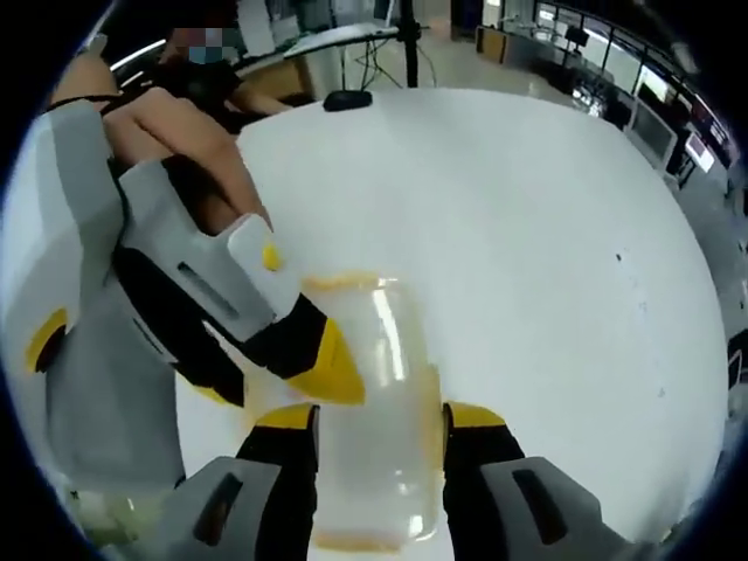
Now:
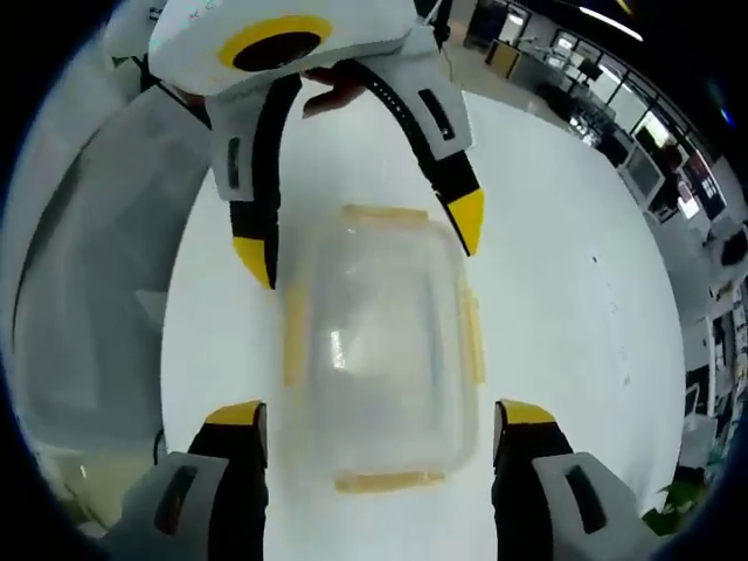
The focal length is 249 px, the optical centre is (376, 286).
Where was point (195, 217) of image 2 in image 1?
hidden
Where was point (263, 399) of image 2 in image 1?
hidden
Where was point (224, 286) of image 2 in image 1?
hidden
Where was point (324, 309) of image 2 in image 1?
hidden
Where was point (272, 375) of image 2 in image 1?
hidden
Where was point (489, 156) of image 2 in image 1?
[485, 158]
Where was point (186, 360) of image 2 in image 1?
[199, 419]
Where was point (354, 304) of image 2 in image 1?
hidden
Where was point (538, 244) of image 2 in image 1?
[552, 256]
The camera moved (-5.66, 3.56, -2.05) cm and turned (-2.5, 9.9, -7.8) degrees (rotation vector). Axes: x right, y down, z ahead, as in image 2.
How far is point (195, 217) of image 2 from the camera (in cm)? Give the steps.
Match in image 1: hidden, so can't triangulate
Depth ~ 23.0 cm
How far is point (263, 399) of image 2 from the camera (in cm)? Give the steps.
Match in image 1: hidden, so can't triangulate
Depth ~ 17.5 cm
